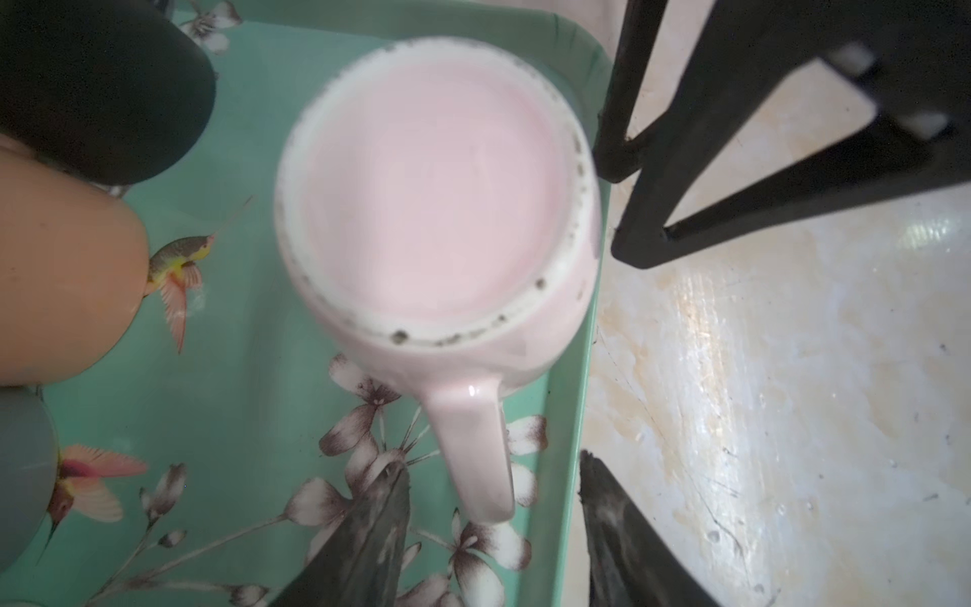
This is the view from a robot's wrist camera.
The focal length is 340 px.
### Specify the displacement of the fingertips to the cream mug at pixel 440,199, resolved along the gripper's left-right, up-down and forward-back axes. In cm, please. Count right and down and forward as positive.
-0.8, -7.6, -0.8

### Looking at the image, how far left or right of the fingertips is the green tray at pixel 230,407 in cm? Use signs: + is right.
-11.6

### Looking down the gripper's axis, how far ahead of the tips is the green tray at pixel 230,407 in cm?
5.1

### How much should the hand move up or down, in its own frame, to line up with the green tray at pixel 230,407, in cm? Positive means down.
2.4

